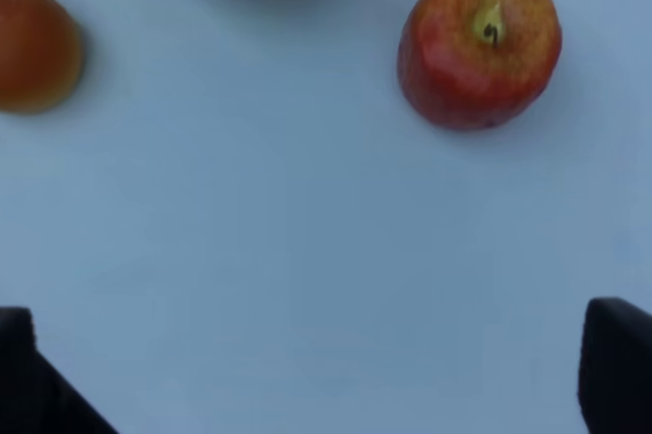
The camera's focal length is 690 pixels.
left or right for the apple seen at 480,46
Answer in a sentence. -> It's right for the apple seen at 480,46.
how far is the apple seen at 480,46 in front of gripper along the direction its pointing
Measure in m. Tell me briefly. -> Around 0.208 metres to go.
